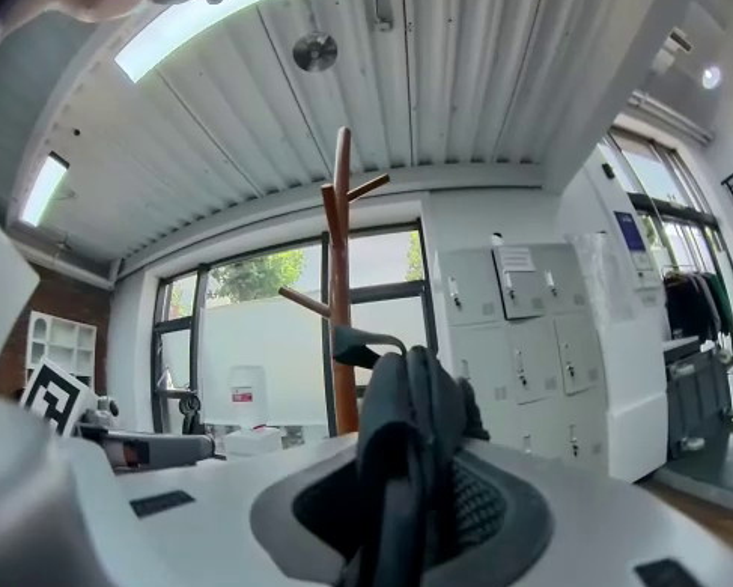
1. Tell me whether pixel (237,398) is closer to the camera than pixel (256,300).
yes
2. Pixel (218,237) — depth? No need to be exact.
Roughly 2.3 meters from the viewpoint.
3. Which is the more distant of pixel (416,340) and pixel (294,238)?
My answer is pixel (294,238).
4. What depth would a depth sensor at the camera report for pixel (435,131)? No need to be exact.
Somewhere near 1.6 meters.
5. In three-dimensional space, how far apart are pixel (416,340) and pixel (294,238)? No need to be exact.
Roughly 1.6 meters in a straight line.
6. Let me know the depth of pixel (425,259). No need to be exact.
About 2.0 meters.
